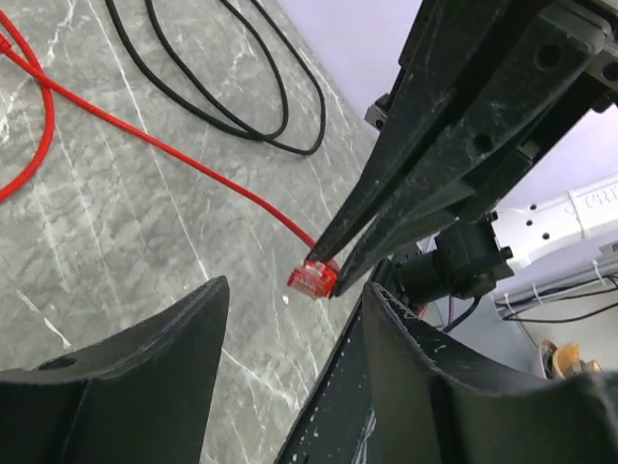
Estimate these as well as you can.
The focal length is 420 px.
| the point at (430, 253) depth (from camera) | 53.6 cm |
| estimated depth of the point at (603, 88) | 14.5 cm |
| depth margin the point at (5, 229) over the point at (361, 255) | 9.4 cm |
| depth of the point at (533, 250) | 45.0 cm |
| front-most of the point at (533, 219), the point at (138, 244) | the point at (138, 244) |
